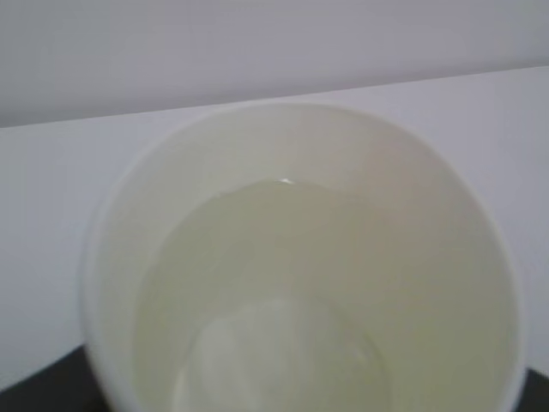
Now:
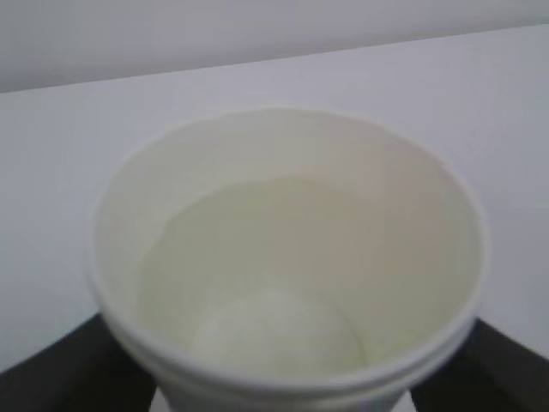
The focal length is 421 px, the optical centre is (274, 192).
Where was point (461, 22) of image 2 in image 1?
[415, 69]
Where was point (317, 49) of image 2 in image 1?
[279, 90]
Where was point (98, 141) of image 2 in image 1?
[52, 188]
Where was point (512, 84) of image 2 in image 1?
[458, 135]
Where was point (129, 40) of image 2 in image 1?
[89, 79]
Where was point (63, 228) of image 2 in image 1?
[11, 289]
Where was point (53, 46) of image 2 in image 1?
[9, 84]
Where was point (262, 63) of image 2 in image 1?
[225, 105]
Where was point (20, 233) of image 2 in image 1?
out of view
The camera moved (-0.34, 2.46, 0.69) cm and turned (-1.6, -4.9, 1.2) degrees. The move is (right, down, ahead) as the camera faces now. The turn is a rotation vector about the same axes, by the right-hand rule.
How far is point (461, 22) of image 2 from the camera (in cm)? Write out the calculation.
In image 1: (415, 69)
Lens distortion: small
Corrected for the turn = (415, 69) rotated by (1.6, 4.9, -1.2) degrees = (455, 48)
Disparity in y = 48 − 22 = 26 px
Pixels from centre = 48 − 192 = -144 px
Depth = (focal length × move down − pixels from centre × move ahead) ÷ disparity = (421 × 2.46 − (-144) × 0.69) ÷ 26 = (1035.66 − (-99.36)) ÷ 26 = 1135.02 ÷ 26 = 43.7 cm
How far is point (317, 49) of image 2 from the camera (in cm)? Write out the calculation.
In image 1: (279, 90)
Lens distortion: small
Corrected for the turn = (279, 90) rotated by (1.6, 4.9, -1.2) degrees = (313, 77)
Disparity in y = 77 − 49 = 28 px
Pixels from centre = 77 − 192 = -115 px
Depth = (focal length × move down − pixels from centre × move ahead) ÷ disparity = (421 × 2.46 − (-115) × 0.69) ÷ 28 = (1035.66 − (-79.35)) ÷ 28 = 1115.01 ÷ 28 = 39.8 cm
